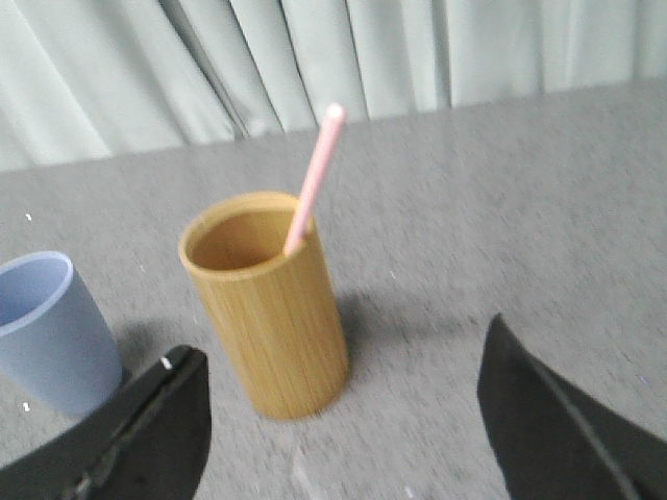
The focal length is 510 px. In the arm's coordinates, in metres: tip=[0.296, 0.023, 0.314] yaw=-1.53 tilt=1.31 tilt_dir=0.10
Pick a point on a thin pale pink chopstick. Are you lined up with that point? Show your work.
Thin pale pink chopstick: at (314, 176)
Going straight down, the gripper lands: below the image
Gap right in the image ≈ -0.018 m
Gap up in the image ≈ 0.145 m
Image right, in the arm's axes = (cos(yaw), sin(yaw)) = (cos(-1.53), sin(-1.53)) = (0.041, -0.999)
Image up, in the arm's axes = (-sin(yaw), cos(yaw)) = (0.999, 0.041)
Move = gap right × image right + gap up × image up = -0.018 × (0.041, -0.999) + 0.145 × (0.999, 0.041) = (0.144, 0.024) m
New position = tip + move = (0.296, 0.023) + (0.144, 0.024) = (0.440, 0.047) m
Distance to move = √(0.144² + 0.024²) = 0.146 m
Lined up (within 0.02 m)? 0.146 ≥ 0.02, so no
